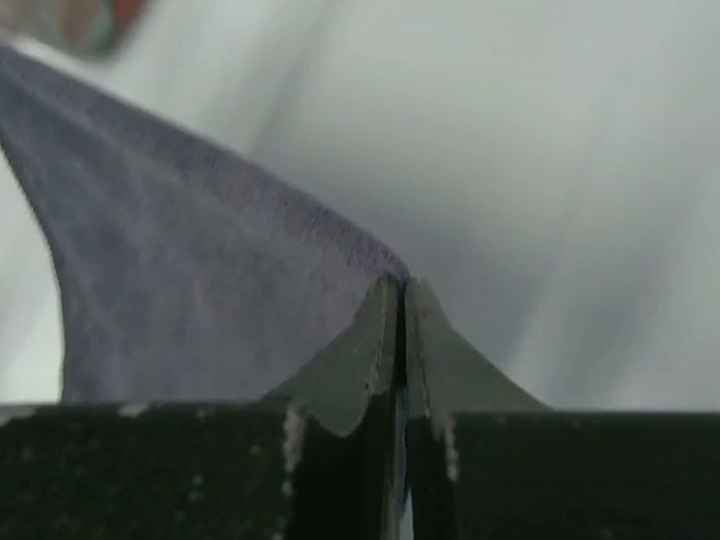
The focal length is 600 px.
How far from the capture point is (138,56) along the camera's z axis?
1.874ft

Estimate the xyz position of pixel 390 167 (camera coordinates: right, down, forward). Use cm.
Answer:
(2.0, -6.6, 38.0)

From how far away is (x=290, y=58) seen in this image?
460 mm

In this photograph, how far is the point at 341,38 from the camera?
0.437 metres

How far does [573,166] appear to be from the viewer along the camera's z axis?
12.36 inches

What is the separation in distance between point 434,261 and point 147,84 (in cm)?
35.6

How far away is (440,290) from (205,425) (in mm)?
308

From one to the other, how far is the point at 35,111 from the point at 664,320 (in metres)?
0.309

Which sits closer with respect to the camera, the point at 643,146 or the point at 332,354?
the point at 332,354

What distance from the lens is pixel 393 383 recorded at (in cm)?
9.4

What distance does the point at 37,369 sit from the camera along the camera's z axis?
524 mm

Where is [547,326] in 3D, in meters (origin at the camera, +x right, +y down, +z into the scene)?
(0.098, 0.030, 0.303)

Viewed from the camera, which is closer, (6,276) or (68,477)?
(68,477)

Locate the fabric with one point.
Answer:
(184,266)

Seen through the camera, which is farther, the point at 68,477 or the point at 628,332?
the point at 628,332

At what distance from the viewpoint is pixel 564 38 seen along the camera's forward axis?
0.339 m

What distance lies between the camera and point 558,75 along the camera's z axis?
0.333 m

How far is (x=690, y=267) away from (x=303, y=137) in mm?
270
